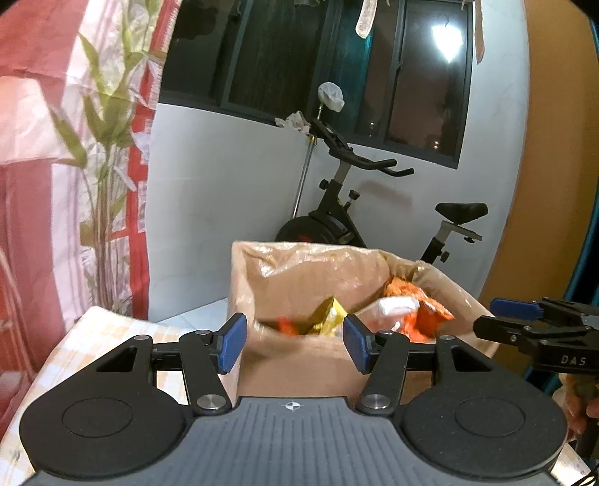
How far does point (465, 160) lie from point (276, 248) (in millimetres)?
1296

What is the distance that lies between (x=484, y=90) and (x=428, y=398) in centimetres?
163.9

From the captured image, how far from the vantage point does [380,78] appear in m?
1.503

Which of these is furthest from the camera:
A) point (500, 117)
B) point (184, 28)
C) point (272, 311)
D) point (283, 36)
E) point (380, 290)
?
point (283, 36)

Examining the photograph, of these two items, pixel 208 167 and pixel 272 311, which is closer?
pixel 272 311

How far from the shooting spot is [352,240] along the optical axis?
136.0 cm

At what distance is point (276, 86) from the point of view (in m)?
1.472

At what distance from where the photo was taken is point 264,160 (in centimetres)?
144.1

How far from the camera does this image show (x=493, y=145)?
106.2cm

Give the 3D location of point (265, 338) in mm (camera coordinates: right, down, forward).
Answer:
(-19, 56, 181)

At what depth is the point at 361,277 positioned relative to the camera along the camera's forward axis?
1.346 ft

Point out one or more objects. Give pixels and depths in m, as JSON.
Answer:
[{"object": "yellow pack", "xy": [330, 318], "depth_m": 0.378}, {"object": "black bike", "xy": [331, 198], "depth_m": 1.380}, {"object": "cloth", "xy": [109, 329], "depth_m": 0.430}, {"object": "box", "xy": [299, 359], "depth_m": 0.189}]

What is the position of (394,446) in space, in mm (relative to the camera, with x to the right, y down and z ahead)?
(21, 39, 44)

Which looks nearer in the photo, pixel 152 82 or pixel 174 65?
pixel 152 82

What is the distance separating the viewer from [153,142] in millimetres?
907

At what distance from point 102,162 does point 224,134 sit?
816 mm

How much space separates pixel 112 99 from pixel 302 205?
4.659ft

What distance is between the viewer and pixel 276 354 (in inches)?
7.27
